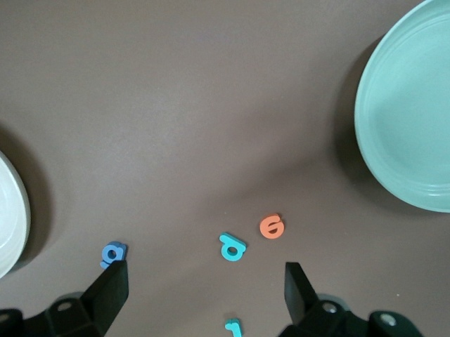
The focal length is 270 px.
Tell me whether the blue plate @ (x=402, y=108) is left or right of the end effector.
The answer is right.
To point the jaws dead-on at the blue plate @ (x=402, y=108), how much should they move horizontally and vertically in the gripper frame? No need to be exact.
The gripper should go 18 centimeters to the right and 11 centimeters up.
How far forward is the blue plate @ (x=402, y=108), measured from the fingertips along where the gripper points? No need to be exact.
Still 11 centimeters.
